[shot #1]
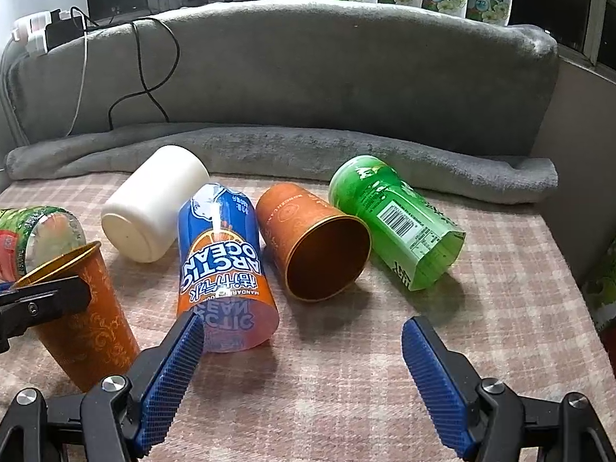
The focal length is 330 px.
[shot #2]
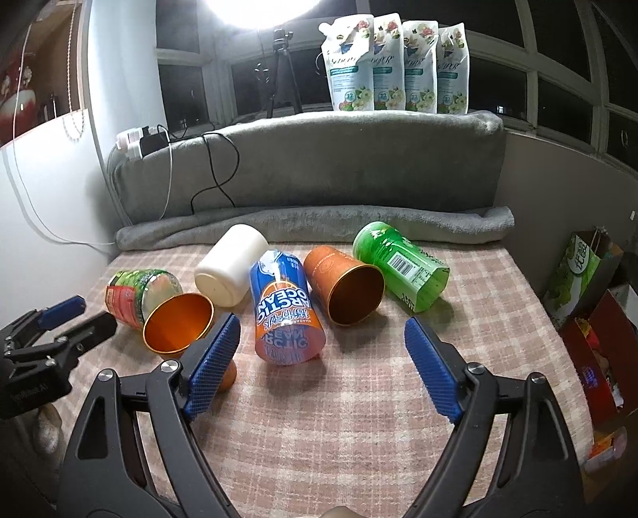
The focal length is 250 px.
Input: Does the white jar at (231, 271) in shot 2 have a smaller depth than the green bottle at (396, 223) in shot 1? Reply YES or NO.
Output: NO
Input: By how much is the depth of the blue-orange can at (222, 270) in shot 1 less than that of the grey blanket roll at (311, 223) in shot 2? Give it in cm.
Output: 20.1 centimeters
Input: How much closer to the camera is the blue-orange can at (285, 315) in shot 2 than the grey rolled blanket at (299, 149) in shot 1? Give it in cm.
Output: 15.0 centimeters
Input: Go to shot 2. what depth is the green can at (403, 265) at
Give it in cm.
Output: 25.2 centimeters
